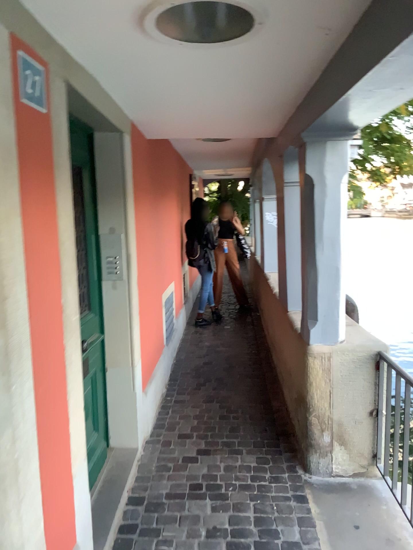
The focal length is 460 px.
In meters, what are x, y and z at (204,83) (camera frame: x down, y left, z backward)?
(-0.81, 0.01, -1.99)

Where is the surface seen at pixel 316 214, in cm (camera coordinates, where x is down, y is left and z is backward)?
(-29, -59, -244)

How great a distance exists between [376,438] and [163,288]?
213 cm

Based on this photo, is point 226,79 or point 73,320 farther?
point 226,79

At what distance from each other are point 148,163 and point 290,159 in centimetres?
115

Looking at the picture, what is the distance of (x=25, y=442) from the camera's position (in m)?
1.25

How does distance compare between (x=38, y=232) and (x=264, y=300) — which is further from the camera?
(x=264, y=300)

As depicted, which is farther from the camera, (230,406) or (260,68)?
(230,406)

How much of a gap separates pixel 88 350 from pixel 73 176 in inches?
37.7

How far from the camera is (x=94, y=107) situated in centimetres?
208

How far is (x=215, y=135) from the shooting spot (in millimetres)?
3193

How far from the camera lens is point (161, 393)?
3.76m

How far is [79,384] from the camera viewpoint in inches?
68.4

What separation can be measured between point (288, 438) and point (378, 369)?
86 centimetres

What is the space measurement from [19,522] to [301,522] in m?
1.49

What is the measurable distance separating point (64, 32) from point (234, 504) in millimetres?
2240

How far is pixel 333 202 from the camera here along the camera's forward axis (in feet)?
7.97

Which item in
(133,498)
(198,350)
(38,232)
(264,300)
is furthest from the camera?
(198,350)

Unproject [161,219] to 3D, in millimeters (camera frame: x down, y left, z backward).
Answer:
(-425, 377, -3896)

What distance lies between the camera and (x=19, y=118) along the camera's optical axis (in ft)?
4.19

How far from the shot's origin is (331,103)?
5.55ft

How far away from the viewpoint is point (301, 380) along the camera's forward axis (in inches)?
101

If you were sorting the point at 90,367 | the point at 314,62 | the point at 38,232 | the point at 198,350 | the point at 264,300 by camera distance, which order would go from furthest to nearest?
the point at 198,350 → the point at 264,300 → the point at 90,367 → the point at 314,62 → the point at 38,232
